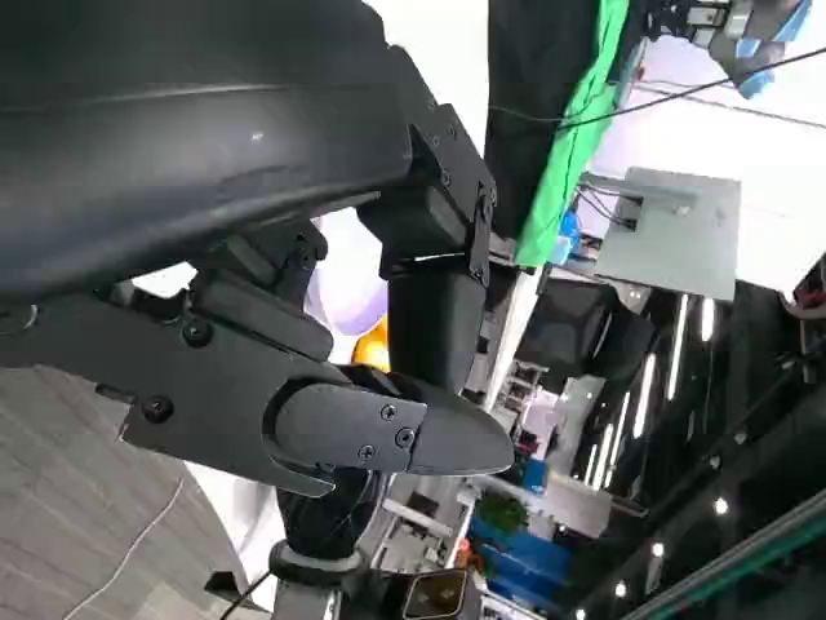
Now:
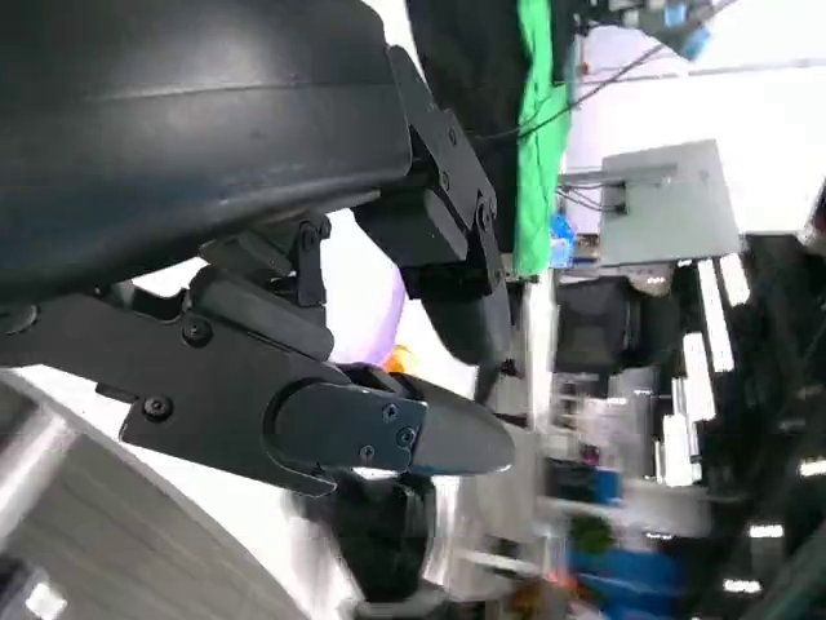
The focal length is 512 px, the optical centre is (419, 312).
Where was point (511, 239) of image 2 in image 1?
[519, 229]
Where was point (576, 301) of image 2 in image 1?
[559, 297]
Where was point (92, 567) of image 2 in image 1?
[27, 429]
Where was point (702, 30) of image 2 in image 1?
[767, 71]
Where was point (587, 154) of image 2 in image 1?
[615, 157]
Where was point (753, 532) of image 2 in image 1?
[654, 550]
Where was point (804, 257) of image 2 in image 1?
[781, 316]
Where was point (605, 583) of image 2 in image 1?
[502, 556]
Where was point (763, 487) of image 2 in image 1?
[673, 512]
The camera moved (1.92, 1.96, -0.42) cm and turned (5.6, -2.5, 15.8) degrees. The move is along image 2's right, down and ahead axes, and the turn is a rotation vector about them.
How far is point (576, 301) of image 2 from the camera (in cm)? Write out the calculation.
In image 1: (559, 297)
Lens distortion: small
With the camera's turn undone = (559, 297) rotated by (-5.6, 2.5, -15.8) degrees = (580, 305)
Shift in x = 580 - 576 = 4 px, too small to triangulate
Estimated depth ≈ 216.2 cm
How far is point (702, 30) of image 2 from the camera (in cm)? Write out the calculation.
In image 1: (767, 71)
Lens distortion: small
With the camera's turn undone = (767, 71) rotated by (-5.6, 2.5, -15.8) degrees = (711, 38)
Shift in x = 711 - 702 = 9 px, too small to triangulate
Estimated depth ≈ 126.5 cm
